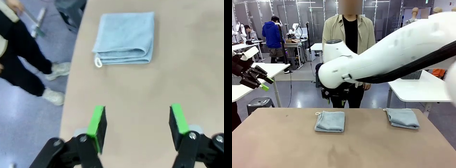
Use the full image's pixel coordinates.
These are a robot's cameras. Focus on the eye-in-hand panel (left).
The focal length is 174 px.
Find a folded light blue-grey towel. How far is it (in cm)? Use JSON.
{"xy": [125, 38], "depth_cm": 52.9}
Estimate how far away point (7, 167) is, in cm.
126.5
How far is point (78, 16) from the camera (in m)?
1.428
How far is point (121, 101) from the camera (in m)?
0.466
